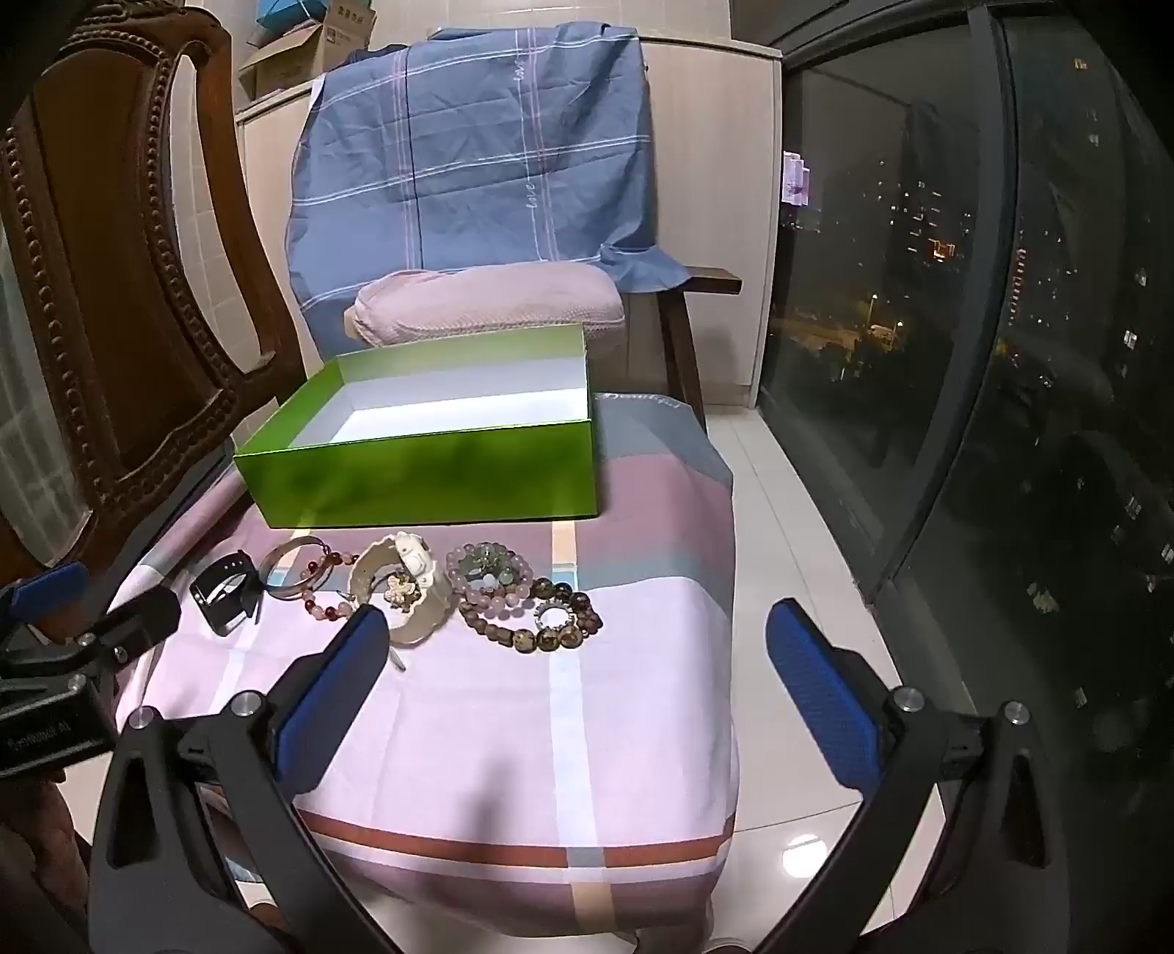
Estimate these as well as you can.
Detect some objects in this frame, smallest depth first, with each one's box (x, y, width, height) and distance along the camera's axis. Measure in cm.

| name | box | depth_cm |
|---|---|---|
| white wristwatch | [349, 531, 105, 116] | 22.5 |
| brown bead bracelet | [458, 578, 145, 77] | 23.1 |
| black smart band | [189, 551, 74, 86] | 25.5 |
| green box | [235, 325, 363, 203] | 46.5 |
| pink cushion | [344, 262, 281, 90] | 54.3 |
| beige wooden cabinet | [237, 35, 544, 369] | 81.8 |
| blue plaid cloth | [287, 23, 400, 336] | 86.5 |

